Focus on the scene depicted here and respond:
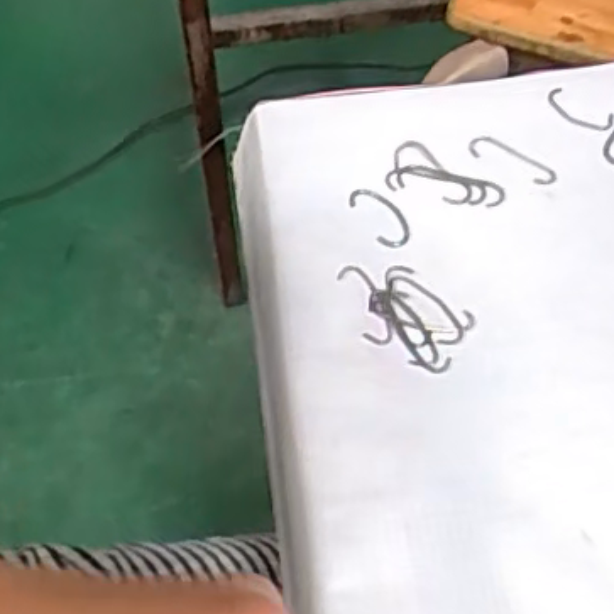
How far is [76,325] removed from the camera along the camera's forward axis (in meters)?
1.396

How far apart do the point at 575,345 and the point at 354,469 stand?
105 mm

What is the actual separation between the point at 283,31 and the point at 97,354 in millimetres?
530

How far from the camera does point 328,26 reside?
4.270 ft

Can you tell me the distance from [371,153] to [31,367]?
1.008m

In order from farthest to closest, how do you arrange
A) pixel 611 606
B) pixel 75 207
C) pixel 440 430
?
pixel 75 207, pixel 440 430, pixel 611 606

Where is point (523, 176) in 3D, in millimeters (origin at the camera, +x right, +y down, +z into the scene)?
(98, -59, 437)

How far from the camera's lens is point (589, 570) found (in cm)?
32.8

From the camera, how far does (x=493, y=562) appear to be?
328mm

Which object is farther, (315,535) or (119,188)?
(119,188)

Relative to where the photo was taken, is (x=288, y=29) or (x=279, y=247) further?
(x=288, y=29)

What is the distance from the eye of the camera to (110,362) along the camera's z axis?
1.398 metres

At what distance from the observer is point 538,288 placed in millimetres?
398

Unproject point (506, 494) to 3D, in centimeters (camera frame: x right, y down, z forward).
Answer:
(7.1, 6.7, 34.4)

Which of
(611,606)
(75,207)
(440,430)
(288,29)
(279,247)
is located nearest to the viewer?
(611,606)

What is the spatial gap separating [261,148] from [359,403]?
0.147m

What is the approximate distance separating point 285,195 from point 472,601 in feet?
0.638

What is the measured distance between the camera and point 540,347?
383 mm

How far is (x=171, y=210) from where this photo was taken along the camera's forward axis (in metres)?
1.528

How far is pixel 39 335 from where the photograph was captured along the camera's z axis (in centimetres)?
138.0

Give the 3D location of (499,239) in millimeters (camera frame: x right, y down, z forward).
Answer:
(83, -29, 415)

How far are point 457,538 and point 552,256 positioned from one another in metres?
0.138

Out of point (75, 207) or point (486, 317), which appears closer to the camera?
point (486, 317)
